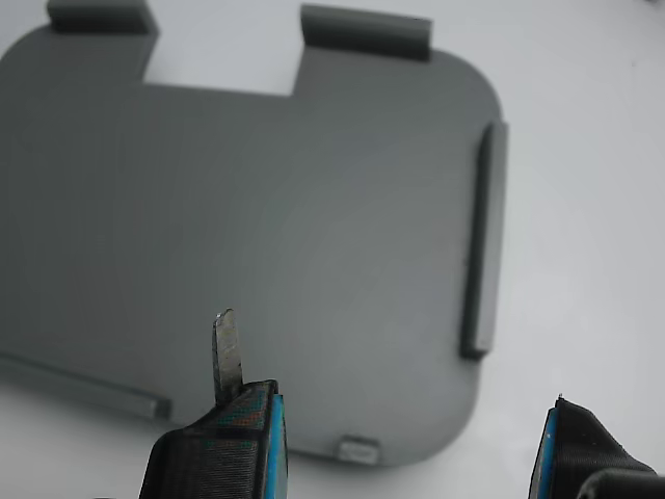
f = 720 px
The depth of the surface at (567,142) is 32.6 cm.
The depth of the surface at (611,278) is 30.5 cm.
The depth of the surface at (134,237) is 26.5 cm.
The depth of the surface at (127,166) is 27.5 cm.
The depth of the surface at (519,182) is 32.1 cm.
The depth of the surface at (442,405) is 24.0 cm.
